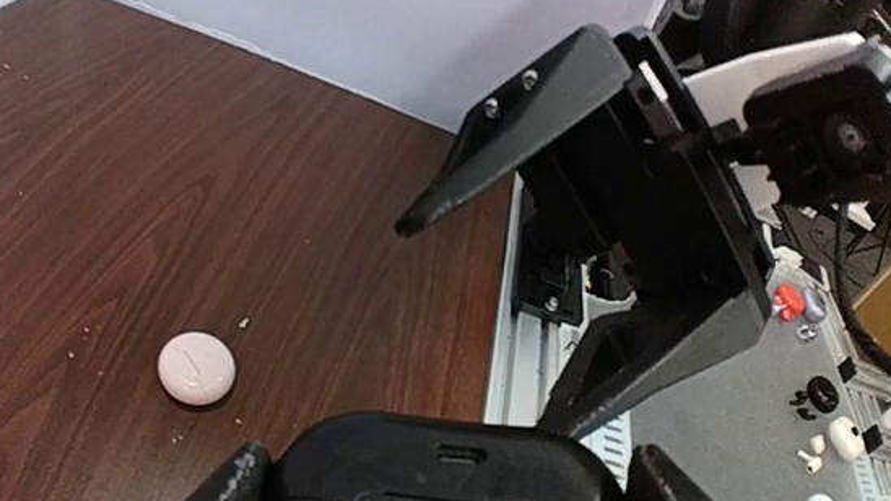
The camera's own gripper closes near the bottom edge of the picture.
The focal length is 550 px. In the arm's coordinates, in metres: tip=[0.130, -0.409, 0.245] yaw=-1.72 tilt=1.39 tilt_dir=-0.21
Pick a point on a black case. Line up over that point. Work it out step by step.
Black case: pixel (373, 492)
Spot straight below the gripper: (449, 479)
Offset right in the image ~ -0.015 m
Offset up in the image ~ -0.008 m
Image right, in the arm's axes = (cos(yaw), sin(yaw)) = (cos(-1.72), sin(-1.72)) = (-0.149, -0.989)
Image up, in the arm's axes = (-sin(yaw), cos(yaw)) = (0.989, -0.149)
Move = offset right * image right + offset up * image up = -0.015 * (-0.149, -0.989) + (-0.008) * (0.989, -0.149) = (-0.006, 0.016) m
Goal = tip + move = (0.130, -0.409) + (-0.006, 0.016) = (0.124, -0.393) m
Distance to move = sqrt((-0.006)**2 + 0.016**2) = 0.017 m
Lined up before moving (within 0.02 m)? 0.017 < 0.02, so yes
